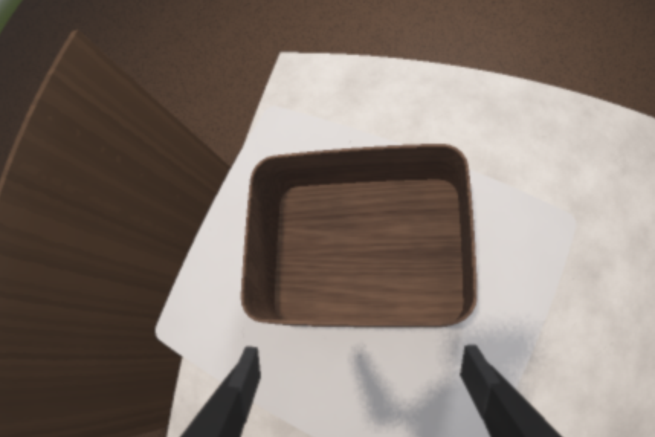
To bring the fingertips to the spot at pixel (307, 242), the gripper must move 43 mm to the left, 10 mm up and 208 mm forward.
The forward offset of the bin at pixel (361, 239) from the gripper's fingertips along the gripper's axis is 199 mm.
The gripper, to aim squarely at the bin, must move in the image up.
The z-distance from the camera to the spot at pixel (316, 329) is 360 mm.
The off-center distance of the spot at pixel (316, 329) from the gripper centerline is 33 mm to the left.
